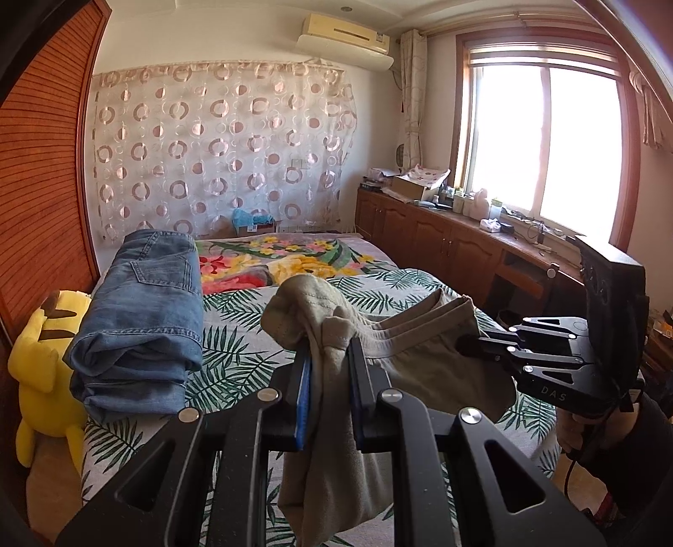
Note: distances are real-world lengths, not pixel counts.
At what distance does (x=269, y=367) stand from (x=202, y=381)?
8.5 centimetres

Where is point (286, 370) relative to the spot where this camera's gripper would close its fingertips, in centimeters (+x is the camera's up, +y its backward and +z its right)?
(0.2, 3.7, -1.6)

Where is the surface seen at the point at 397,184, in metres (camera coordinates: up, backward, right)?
(0.771, -1.888, 0.528)

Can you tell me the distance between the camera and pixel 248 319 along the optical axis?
37.3 centimetres

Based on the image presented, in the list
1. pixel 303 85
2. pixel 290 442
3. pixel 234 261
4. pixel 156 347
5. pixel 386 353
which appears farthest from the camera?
pixel 303 85

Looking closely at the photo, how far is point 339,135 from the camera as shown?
193.8 centimetres

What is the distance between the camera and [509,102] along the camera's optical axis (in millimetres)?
1195

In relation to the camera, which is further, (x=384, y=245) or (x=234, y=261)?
(x=384, y=245)

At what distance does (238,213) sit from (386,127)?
5.054 ft

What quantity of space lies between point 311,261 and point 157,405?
1.058m

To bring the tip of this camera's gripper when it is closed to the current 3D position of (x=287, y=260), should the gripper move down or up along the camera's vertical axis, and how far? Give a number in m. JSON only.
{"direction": "up", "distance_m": 0.142}

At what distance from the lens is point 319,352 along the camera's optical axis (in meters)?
0.105

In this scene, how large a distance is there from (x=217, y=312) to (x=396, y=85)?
2.586 m

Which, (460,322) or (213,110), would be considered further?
(213,110)

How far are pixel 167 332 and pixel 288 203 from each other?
1971mm

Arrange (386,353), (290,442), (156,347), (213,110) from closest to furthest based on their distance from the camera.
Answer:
(290,442)
(386,353)
(156,347)
(213,110)

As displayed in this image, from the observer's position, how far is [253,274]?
103.9 centimetres

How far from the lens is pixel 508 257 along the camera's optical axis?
1.146 metres

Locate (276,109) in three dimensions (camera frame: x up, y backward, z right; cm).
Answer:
(134.3, -165.0, -41.3)

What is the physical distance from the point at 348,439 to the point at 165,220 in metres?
2.093

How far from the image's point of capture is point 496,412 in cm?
14.7

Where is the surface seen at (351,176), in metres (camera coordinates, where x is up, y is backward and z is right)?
(0.952, -2.166, 0.192)

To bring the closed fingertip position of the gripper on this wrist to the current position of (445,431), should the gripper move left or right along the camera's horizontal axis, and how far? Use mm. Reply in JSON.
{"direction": "right", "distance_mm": 34}

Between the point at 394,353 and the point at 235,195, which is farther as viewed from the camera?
the point at 235,195

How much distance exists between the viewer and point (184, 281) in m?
0.284

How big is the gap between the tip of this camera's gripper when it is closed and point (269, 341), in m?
0.228

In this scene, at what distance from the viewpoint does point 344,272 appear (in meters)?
1.182
